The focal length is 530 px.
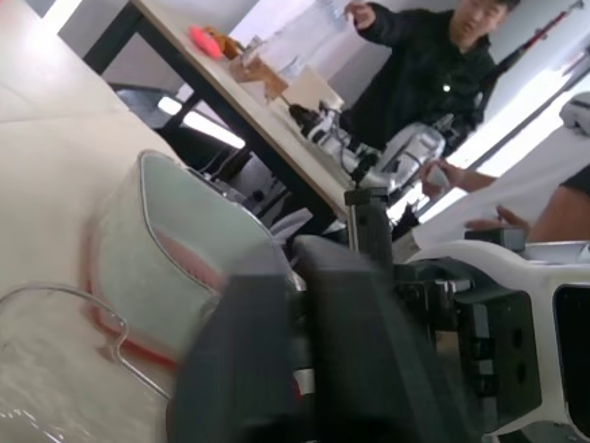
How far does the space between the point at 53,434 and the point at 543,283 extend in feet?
0.709

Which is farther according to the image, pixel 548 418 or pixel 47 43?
pixel 47 43

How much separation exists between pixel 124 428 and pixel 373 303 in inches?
9.72

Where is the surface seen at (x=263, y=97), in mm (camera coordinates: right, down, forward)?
(-92, -360, 1523)

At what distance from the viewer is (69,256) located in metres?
0.343

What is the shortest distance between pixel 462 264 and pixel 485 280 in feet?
0.037

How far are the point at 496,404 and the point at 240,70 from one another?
1447mm

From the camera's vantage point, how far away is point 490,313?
0.160m

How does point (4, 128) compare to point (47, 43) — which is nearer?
point (4, 128)

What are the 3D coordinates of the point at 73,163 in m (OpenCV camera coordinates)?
(-0.190, -0.050, 0.439)

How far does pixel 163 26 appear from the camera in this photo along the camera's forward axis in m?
1.249

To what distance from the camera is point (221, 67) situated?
56.31 inches

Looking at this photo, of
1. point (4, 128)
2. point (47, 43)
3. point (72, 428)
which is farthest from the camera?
point (47, 43)

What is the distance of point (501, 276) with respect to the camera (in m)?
0.175

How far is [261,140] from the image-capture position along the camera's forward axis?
128.0cm

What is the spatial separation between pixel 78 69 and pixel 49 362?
46.2cm

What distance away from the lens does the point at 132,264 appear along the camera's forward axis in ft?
0.984

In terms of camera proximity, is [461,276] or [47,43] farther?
[47,43]

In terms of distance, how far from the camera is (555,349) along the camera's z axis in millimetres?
156

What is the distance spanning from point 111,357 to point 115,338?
13 millimetres

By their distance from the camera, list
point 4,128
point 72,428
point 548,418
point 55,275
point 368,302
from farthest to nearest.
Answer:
point 4,128
point 55,275
point 72,428
point 548,418
point 368,302

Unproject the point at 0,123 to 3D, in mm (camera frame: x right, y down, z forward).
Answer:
(-235, -79, 400)

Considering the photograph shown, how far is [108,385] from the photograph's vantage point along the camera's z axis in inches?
11.32
